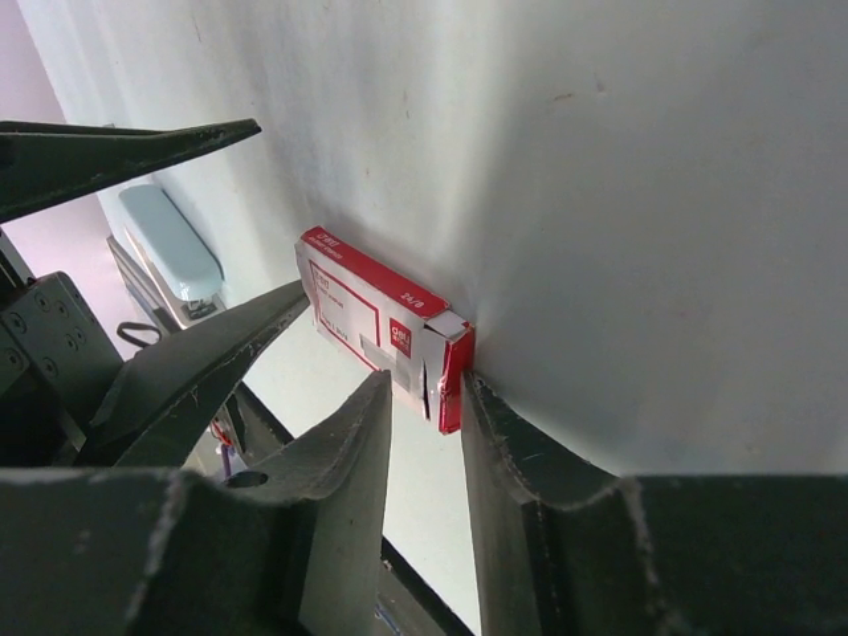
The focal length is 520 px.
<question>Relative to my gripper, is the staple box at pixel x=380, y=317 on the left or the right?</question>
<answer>left</answer>
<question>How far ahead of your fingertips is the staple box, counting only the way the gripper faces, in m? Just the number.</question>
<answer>0.016</answer>
